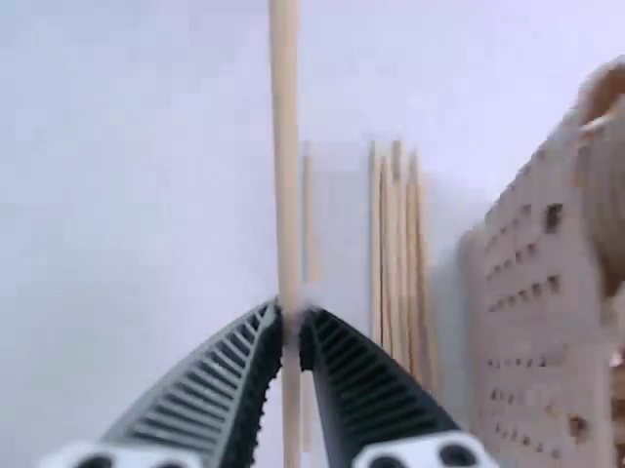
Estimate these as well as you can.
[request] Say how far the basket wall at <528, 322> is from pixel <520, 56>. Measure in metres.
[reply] 0.225 metres
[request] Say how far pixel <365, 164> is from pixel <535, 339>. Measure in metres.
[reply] 0.178 metres
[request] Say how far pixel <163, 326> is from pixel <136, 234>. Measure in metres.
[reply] 0.071 metres
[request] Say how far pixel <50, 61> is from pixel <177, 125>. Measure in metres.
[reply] 0.134 metres
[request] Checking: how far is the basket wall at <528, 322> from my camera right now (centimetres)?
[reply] 17.4 centimetres
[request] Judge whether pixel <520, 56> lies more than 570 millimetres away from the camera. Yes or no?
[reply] no
